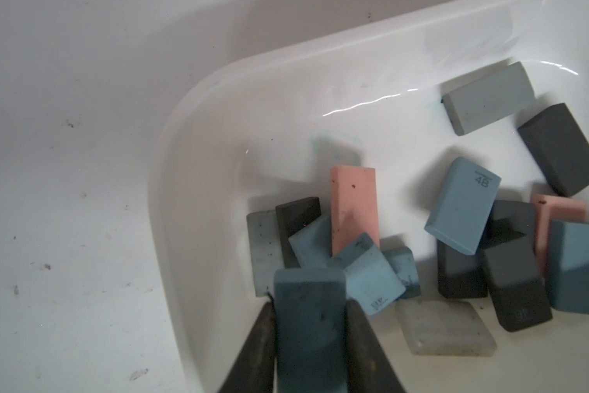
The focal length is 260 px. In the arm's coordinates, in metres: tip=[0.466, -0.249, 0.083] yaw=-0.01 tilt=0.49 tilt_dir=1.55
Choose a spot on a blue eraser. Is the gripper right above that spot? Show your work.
Blue eraser: at (309, 340)
Where the gripper would land: (307, 312)
Offset right in the picture ~ 0.001 m
Offset up in the picture ~ 0.000 m
Picture right, in the arm's axes = (cos(yaw), sin(yaw)) = (cos(-0.01), sin(-0.01)) = (1.000, -0.010)
Picture up, in the arm's axes = (-sin(yaw), cos(yaw)) = (0.010, 1.000)
Move = offset right * picture right + offset up * picture up = 0.001 * (1.000, -0.010) + 0.000 * (0.010, 1.000) = (0.001, 0.000) m
Goal = tip + move = (0.466, -0.249) + (0.001, 0.000) = (0.467, -0.249) m
Length of the move = sqrt(0.001**2 + 0.000**2) = 0.001 m
Lined up (within 0.02 m)? 0.001 < 0.02, so yes
